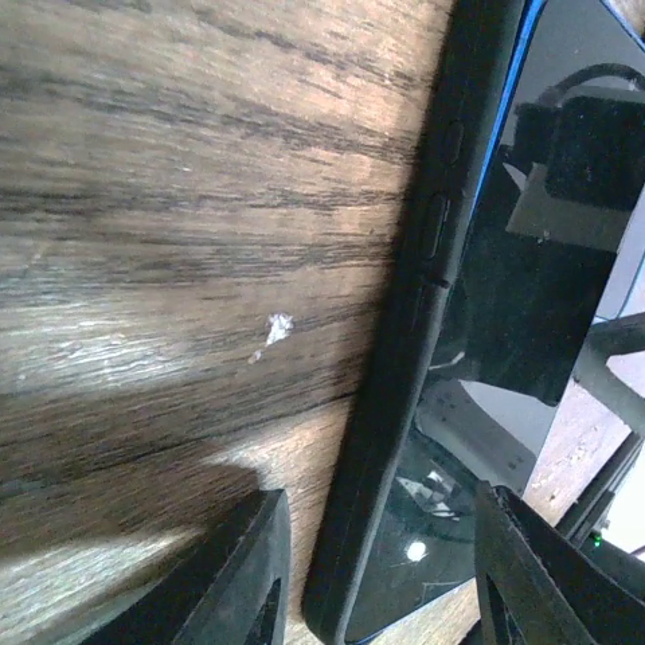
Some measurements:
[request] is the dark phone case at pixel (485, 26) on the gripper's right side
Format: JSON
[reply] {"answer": true}
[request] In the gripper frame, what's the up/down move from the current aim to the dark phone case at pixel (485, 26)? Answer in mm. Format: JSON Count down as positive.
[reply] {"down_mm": -80}
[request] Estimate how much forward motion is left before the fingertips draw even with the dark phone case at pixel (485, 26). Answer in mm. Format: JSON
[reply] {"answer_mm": 25}
